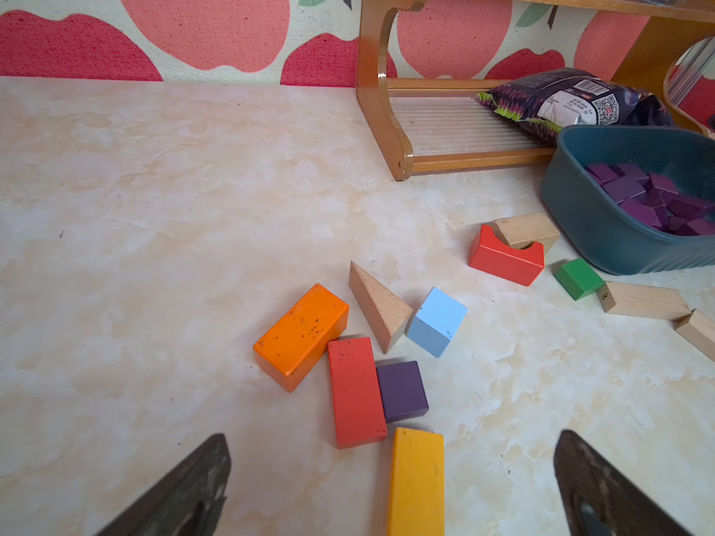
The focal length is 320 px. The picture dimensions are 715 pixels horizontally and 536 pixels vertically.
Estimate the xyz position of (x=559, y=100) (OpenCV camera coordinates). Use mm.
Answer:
(252, -195, 371)

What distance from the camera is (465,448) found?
20.1 cm

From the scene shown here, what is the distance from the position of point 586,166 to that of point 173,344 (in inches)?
17.27

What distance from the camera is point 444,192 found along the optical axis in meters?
0.348

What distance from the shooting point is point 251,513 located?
0.585 ft

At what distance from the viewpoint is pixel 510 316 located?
0.259 m

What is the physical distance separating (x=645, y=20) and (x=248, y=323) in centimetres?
77.0

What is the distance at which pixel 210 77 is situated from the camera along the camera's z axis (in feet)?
1.529

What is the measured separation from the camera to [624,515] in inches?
2.45

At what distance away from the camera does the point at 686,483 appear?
0.638 ft

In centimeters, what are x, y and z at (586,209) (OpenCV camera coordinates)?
(21.8, -5.3, 28.4)

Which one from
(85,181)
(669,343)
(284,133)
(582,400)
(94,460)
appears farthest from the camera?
(284,133)

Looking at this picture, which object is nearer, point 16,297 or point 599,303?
point 16,297

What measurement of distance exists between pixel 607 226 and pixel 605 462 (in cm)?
26.7

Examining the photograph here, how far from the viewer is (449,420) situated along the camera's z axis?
210 mm

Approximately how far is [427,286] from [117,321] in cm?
22.6

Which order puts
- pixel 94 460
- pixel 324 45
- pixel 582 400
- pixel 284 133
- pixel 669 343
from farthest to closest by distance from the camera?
pixel 324 45 → pixel 284 133 → pixel 669 343 → pixel 582 400 → pixel 94 460

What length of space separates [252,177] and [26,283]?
0.589 ft

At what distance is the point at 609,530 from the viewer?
72mm

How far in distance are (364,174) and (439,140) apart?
0.417 ft

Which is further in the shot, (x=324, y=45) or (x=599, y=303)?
(x=324, y=45)

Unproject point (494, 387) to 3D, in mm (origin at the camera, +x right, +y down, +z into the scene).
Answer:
(100, 80, 224)
